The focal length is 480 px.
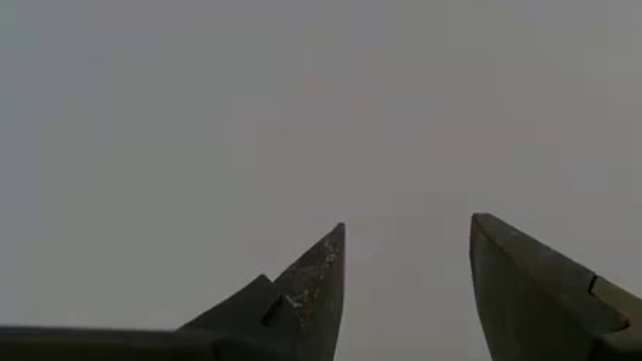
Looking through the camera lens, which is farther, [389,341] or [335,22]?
[335,22]

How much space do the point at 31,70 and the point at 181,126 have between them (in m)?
0.09

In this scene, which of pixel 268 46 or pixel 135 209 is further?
pixel 268 46

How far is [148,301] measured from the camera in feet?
0.69

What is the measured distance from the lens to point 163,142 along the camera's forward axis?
0.23 metres

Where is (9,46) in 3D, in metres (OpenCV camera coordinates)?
(-0.162, -0.070, 0.256)

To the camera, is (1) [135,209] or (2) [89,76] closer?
(1) [135,209]

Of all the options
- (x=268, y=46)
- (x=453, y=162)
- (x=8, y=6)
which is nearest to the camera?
(x=453, y=162)

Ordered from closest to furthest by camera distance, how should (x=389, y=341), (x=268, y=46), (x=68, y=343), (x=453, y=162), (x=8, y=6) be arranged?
(x=68, y=343) < (x=389, y=341) < (x=453, y=162) < (x=268, y=46) < (x=8, y=6)

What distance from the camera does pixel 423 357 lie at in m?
0.19

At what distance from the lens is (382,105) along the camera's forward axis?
0.23 metres

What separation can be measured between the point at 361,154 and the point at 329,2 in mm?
88

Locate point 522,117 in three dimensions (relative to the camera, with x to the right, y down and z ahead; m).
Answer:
(0.097, -0.030, 0.221)

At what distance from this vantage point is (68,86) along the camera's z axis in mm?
246

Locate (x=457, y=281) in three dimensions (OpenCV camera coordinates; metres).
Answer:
(0.058, 0.043, 0.201)

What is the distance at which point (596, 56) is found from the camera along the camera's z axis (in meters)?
0.23

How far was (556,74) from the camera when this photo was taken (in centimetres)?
22.6

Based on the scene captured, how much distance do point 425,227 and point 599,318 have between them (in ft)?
0.49

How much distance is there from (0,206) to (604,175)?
0.28 meters

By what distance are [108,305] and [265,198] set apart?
0.260 feet

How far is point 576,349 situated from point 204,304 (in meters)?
0.17

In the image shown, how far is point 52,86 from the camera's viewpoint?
246mm

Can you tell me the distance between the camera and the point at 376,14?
0.24m
